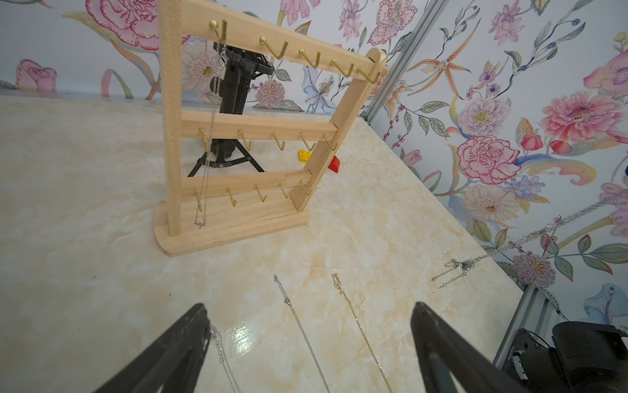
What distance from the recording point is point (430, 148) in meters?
0.787

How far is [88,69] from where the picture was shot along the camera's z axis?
404 mm

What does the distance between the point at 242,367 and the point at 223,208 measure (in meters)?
0.207

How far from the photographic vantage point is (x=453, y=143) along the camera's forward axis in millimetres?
728

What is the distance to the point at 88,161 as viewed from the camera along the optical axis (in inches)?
13.09

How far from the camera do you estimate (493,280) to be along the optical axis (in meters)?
0.555

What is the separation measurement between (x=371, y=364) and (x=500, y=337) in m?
0.327

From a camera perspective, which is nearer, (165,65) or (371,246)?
(165,65)

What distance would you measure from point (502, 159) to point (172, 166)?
2.661 ft

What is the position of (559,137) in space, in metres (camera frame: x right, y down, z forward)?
(0.619, -0.125, 0.547)

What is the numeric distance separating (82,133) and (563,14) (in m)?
1.021

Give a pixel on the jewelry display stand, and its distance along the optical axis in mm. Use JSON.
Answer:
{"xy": [237, 125], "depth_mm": 239}

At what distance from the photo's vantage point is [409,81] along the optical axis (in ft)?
2.666

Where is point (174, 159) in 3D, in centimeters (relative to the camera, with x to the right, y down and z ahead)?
(-13.7, -3.0, 22.1)

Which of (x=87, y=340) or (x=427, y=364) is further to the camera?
(x=87, y=340)

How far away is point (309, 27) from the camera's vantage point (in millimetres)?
563

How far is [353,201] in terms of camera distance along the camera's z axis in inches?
20.85

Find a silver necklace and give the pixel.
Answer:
(212, 124)

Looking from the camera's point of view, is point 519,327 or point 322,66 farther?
point 519,327
